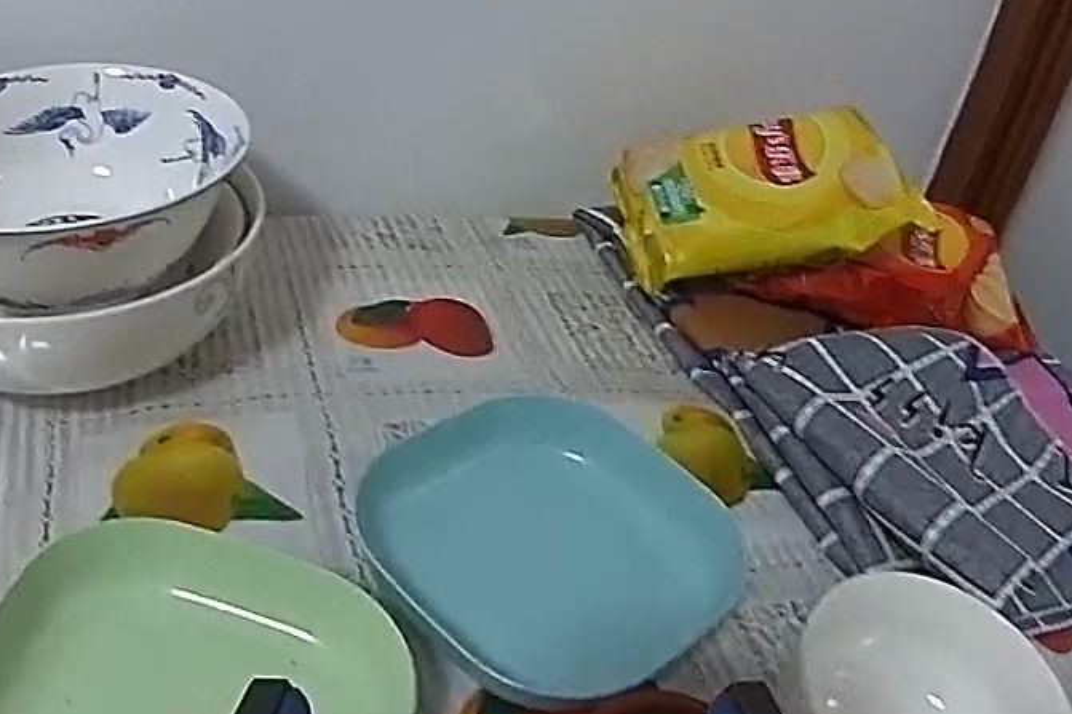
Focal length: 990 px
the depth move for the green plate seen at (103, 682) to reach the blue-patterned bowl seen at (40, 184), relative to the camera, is farther
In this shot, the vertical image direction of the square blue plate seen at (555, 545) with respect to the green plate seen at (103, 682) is up.
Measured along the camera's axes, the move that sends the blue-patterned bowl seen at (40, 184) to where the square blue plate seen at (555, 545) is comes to 0.265m to the right, 0.180m down and 0.055m back.
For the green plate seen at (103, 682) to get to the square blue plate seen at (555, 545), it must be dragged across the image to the right.
